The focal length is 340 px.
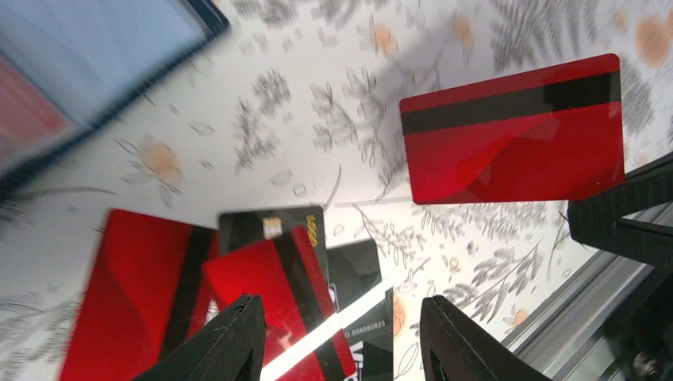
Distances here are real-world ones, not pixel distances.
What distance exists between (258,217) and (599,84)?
152 mm

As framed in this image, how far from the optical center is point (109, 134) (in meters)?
0.15

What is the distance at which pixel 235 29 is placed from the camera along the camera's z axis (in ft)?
0.56

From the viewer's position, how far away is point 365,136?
19.4 cm

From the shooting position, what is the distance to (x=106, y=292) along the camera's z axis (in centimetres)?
15.1

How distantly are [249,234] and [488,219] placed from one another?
0.15 meters

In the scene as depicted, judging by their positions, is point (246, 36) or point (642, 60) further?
point (642, 60)

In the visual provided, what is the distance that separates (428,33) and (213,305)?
0.643ft

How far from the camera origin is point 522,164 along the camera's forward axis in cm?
13.9

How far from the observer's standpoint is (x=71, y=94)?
0.14 meters

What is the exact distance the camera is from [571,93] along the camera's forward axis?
12.6 centimetres

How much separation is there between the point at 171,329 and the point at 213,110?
0.10 meters

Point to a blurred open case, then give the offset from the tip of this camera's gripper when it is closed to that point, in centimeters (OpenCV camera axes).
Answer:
[87, 71], offset (-10.4, -8.3, 4.4)

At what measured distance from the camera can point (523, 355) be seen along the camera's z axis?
9.07 inches

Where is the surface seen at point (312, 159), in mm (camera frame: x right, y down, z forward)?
(-14, -16, 184)

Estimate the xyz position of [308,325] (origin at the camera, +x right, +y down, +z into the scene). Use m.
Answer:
(-0.015, 0.071, 0.179)

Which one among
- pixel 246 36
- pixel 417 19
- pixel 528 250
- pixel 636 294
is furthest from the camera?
pixel 636 294

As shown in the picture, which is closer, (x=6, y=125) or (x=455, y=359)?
(x=455, y=359)
